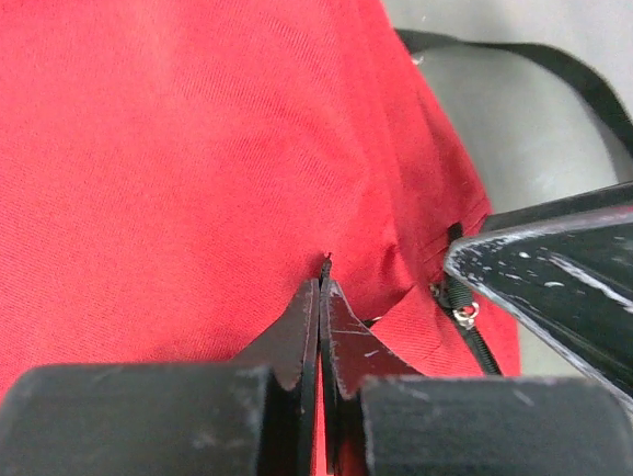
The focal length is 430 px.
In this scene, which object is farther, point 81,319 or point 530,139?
point 530,139

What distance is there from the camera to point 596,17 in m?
0.270

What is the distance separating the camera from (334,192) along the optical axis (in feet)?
0.582

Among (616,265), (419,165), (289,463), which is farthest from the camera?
(419,165)

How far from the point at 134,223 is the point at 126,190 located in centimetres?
1.3

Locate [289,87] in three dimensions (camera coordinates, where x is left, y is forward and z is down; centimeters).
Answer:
(1.1, 17.2, -6.1)

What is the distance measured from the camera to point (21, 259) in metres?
0.158

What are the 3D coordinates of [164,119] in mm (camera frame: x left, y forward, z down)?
(57, 161, -45)

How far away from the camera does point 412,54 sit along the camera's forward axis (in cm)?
26.1

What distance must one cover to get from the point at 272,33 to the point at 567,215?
126 millimetres

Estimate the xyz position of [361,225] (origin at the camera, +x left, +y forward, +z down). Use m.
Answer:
(-0.019, 0.183, -0.005)

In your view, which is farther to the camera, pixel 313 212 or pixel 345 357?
pixel 313 212

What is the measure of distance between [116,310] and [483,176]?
8.79 inches

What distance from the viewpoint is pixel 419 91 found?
0.732 feet

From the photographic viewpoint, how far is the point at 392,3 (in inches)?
10.16

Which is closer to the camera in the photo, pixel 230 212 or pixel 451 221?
pixel 230 212

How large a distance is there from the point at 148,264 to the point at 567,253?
14.5 cm

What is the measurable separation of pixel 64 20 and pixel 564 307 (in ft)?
0.659

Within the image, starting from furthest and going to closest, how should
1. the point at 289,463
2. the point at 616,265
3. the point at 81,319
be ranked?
the point at 81,319, the point at 616,265, the point at 289,463

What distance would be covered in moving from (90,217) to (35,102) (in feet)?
0.152

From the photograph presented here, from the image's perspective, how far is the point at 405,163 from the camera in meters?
0.209

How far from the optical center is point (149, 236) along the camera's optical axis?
164mm

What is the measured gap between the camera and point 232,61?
164 millimetres
